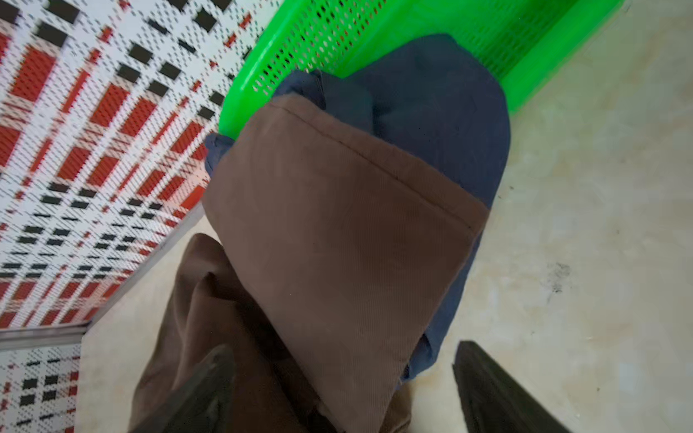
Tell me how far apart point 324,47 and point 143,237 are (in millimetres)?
514

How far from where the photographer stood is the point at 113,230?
524 mm

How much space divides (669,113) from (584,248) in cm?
9.9

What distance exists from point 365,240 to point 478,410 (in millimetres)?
84

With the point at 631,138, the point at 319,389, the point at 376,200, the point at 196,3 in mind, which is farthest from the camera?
the point at 196,3

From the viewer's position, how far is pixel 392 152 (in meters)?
0.148

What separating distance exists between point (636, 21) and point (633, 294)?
0.616ft

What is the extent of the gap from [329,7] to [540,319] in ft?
1.151

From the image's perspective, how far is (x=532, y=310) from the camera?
0.210 m

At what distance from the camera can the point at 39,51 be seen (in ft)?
0.939

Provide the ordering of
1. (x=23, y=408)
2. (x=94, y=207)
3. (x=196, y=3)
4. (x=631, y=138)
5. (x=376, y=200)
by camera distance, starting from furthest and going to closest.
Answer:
(x=23, y=408), (x=94, y=207), (x=196, y=3), (x=631, y=138), (x=376, y=200)

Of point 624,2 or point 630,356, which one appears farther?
point 624,2

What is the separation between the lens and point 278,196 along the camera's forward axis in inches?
7.38

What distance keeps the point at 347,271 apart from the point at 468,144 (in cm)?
9.4

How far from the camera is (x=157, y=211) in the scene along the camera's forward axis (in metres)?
0.530

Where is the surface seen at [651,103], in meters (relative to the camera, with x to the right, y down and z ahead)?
(0.212, -0.073, 0.198)

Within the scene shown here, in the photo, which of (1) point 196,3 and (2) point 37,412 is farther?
(2) point 37,412

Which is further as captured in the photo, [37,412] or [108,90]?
[37,412]

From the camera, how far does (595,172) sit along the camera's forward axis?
0.680 ft

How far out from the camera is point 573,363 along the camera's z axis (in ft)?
0.631

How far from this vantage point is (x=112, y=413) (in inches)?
20.12

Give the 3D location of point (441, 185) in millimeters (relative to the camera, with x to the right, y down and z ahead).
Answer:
(46, -14, 137)

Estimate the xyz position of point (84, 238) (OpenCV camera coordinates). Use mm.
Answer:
(-487, 37, 505)
